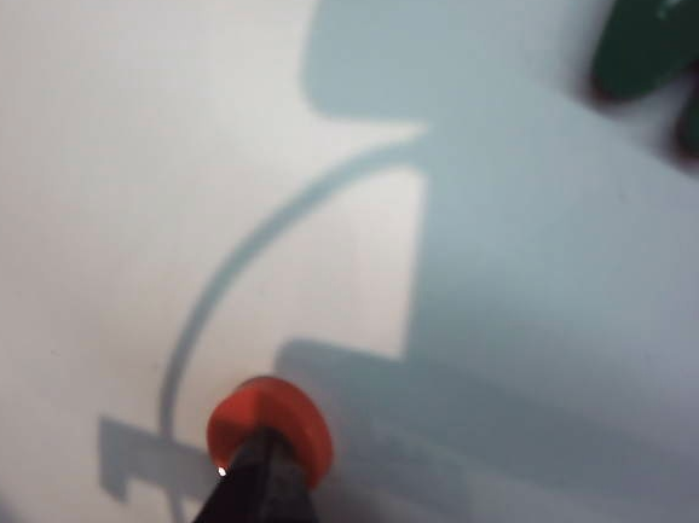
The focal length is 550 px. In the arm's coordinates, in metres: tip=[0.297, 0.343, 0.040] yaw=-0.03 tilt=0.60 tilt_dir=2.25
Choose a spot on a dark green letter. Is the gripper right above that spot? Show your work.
Dark green letter: pixel (650, 28)
Spot straight below the gripper: (281, 433)
Gap right in the picture ≈ 0.052 m
Gap up in the picture ≈ 0.065 m
Picture right, in the arm's axes = (cos(yaw), sin(yaw)) = (cos(-0.03), sin(-0.03)) = (1.000, -0.030)
Picture up, in the arm's axes = (-sin(yaw), cos(yaw)) = (0.030, 1.000)
Move = gap right · picture right + gap up · picture up = 0.052 · (1.000, -0.030) + 0.065 · (0.030, 1.000) = (0.054, 0.063) m
Goal = tip + move = (0.297, 0.343) + (0.054, 0.063) = (0.351, 0.406) m
Distance to move = √(0.054² + 0.063²) = 0.083 m
Lined up (within 0.02 m)? 0.083 ≥ 0.02, so no
